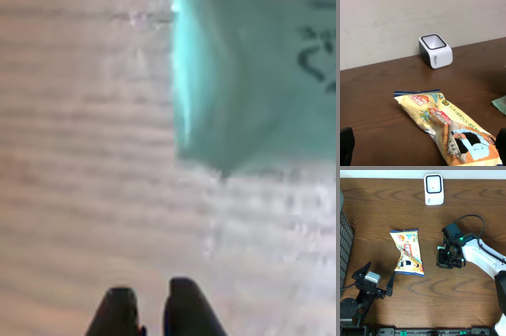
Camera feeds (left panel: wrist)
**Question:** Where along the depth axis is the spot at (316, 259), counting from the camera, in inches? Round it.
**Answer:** approx. 5 inches

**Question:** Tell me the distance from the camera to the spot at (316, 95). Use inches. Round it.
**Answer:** approx. 4 inches

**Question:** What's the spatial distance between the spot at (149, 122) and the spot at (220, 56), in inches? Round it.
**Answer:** approx. 1 inch

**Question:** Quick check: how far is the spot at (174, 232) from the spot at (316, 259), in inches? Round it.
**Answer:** approx. 1 inch

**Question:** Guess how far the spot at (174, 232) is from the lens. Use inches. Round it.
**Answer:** approx. 5 inches

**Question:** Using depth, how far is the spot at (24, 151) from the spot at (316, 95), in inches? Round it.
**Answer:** approx. 2 inches

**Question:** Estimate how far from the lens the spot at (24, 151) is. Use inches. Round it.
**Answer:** approx. 5 inches

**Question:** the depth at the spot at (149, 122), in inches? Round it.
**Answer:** approx. 4 inches

